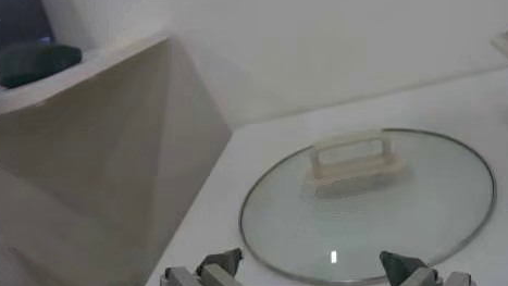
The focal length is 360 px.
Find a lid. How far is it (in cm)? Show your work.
Pixel: (370, 193)
Opposite edges: (244, 240), (490, 171)
Size in pixels = √((490 − 244)² + (240 − 171)²) = 255 px
True size ≈ 26.8 cm
Distance from the camera = focal length × true size ÷ size in pixels = 360 × 26.8 ÷ 255 = 37.8 cm
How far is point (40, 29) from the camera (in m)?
0.59
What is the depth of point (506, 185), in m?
0.35
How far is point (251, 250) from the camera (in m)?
0.36
